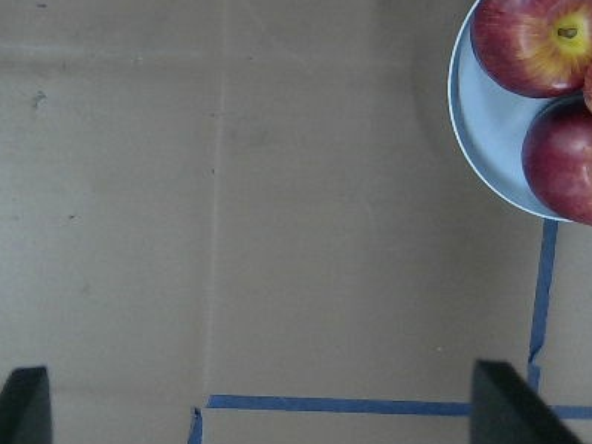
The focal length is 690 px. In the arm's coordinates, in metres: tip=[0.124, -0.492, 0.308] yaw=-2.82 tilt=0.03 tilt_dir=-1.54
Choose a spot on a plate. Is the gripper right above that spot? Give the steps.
Plate: at (464, 94)
Where the gripper would land: (221, 189)
Error right in the picture ≈ 0.157 m
Error up in the picture ≈ 0.060 m
Picture right, in the arm's axes = (cos(yaw), sin(yaw)) = (cos(-2.82), sin(-2.82)) = (-0.949, -0.316)
Picture up, in the arm's axes = (-sin(yaw), cos(yaw)) = (0.316, -0.949)
Move = error right · picture right + error up · picture up = 0.157 · (-0.949, -0.316) + 0.060 · (0.316, -0.949) = (-0.130, -0.107) m
Target = tip + move = (0.124, -0.492) + (-0.130, -0.107) = (-0.006, -0.599) m
Distance to move = √((-0.130)² + (-0.107)²) = 0.168 m
Lined up (within 0.02 m)? 0.168 ≥ 0.02, so no
